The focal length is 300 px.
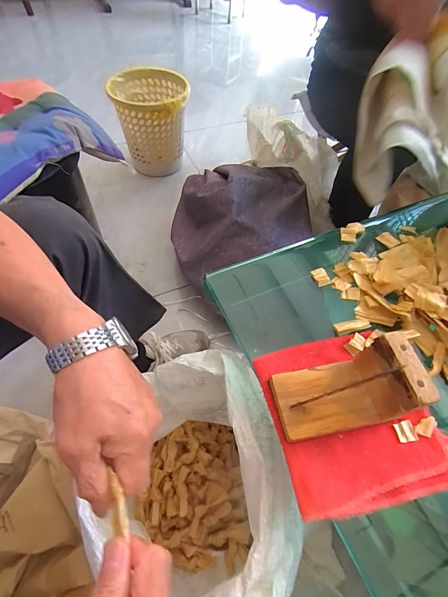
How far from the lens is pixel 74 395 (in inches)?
8.57

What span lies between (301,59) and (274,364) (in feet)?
9.026

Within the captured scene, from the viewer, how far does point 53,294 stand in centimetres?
24.5

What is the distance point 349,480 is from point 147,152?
1.079 metres

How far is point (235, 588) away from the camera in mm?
268

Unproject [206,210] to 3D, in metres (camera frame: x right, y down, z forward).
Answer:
(-0.046, -0.229, 0.794)

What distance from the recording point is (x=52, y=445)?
602 millimetres

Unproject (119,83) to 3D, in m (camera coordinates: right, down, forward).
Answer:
(-0.348, -0.711, 1.004)

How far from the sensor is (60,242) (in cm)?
34.3

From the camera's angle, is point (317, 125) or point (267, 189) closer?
point (267, 189)

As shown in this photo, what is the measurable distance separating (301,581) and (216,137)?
1.394 m

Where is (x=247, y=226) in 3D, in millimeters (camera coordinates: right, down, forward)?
(57, -172, 723)

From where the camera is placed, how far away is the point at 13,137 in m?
0.520

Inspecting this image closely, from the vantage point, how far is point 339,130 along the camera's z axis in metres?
1.062

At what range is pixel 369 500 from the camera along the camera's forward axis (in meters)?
0.257

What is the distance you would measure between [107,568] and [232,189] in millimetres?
702

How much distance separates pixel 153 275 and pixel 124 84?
2.146ft

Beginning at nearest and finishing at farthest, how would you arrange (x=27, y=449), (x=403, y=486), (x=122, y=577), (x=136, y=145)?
(x=122, y=577)
(x=403, y=486)
(x=27, y=449)
(x=136, y=145)

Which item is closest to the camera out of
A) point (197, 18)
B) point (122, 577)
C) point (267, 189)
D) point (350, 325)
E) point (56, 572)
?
point (122, 577)

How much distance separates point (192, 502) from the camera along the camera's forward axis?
1.679 ft

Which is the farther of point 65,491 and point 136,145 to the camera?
point 136,145

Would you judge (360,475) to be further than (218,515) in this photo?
No

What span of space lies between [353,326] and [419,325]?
81 millimetres
